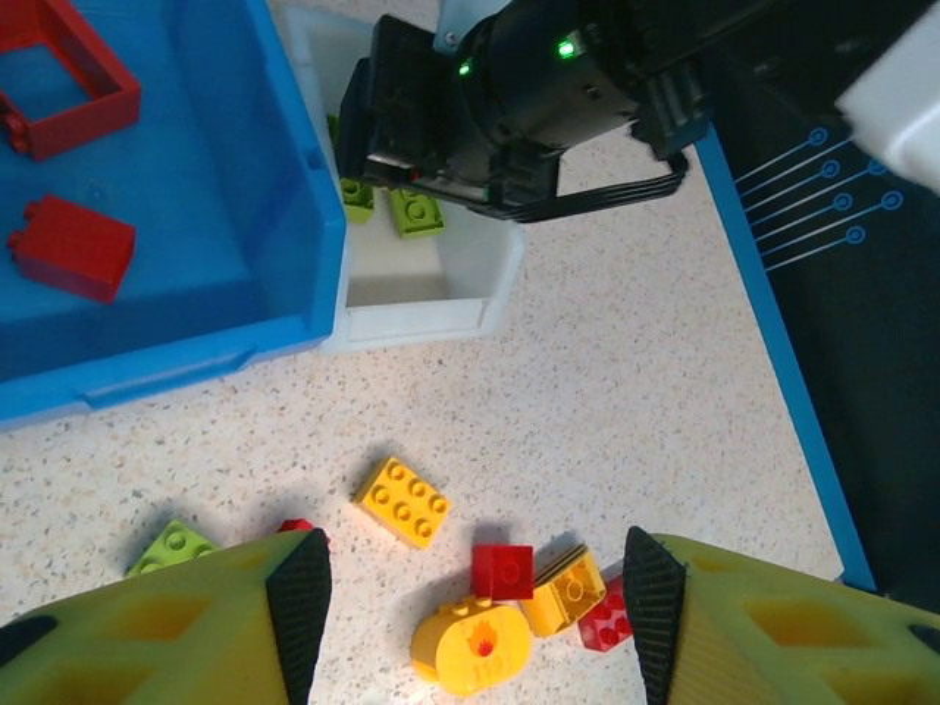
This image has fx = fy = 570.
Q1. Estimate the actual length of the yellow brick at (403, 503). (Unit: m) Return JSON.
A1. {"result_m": 0.05}

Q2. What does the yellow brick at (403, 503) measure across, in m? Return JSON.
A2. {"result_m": 0.03}

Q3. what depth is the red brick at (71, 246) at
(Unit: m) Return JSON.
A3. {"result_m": 0.26}

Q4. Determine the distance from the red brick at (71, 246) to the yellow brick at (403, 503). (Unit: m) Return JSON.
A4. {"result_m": 0.21}

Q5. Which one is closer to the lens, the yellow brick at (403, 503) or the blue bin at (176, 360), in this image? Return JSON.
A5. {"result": "blue bin"}

